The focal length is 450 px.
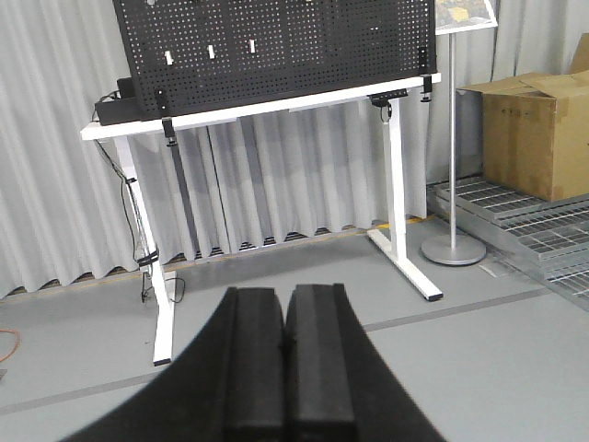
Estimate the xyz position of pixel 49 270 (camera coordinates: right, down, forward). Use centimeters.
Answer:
(-113.8, 33.1, 222.3)

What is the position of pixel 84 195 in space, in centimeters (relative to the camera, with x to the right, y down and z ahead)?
(-93.6, -3.0, 214.3)

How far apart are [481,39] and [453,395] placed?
6.036 feet

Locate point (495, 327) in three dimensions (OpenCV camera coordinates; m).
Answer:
(0.720, 0.426, 1.557)

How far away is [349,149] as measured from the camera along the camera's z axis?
2.29m

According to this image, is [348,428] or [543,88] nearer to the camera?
[348,428]

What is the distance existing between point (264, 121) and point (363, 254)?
2.602ft

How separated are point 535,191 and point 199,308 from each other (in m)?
1.55

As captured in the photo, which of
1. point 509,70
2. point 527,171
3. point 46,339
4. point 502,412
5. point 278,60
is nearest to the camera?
point 502,412

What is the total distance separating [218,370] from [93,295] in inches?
89.40

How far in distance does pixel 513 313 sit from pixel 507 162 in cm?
83.0

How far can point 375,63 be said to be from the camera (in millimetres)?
1489

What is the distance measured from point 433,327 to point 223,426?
5.476ft

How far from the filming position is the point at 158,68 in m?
1.37

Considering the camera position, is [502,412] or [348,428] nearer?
[348,428]

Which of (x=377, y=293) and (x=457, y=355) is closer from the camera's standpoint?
(x=457, y=355)

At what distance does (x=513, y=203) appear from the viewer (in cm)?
202.0

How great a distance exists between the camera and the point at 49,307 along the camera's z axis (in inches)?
82.29

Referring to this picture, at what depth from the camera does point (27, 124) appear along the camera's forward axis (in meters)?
2.02

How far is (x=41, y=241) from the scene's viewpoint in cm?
216.4

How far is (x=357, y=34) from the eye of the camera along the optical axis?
145.0cm

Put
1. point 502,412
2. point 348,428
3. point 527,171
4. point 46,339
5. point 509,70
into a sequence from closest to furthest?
point 348,428
point 502,412
point 46,339
point 527,171
point 509,70

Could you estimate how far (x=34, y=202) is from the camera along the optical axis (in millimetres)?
2075
